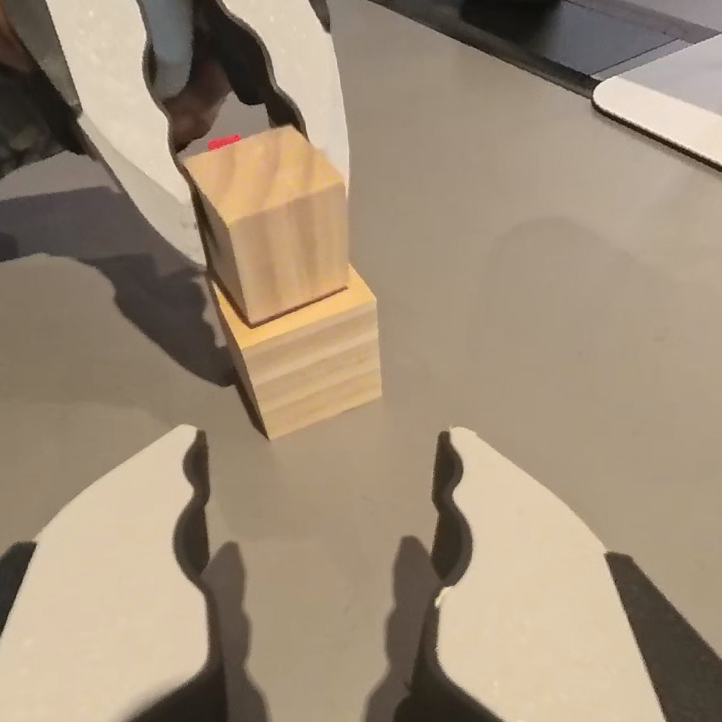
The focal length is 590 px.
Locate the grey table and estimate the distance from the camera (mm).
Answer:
[611,382], 245 mm

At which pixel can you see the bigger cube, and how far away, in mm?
(310, 363), 218 mm

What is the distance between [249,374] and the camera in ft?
0.69

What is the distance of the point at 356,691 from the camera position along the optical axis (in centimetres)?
16.1

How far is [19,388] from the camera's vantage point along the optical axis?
0.27 m

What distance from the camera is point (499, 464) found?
112 millimetres

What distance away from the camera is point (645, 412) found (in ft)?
0.76

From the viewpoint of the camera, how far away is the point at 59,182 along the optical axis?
410 mm

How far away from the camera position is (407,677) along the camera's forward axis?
164 mm

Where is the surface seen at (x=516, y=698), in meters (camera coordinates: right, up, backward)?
(0.018, -0.040, -0.063)

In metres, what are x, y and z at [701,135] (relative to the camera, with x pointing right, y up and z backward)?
(0.184, 0.115, -0.365)

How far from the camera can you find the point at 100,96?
0.20m
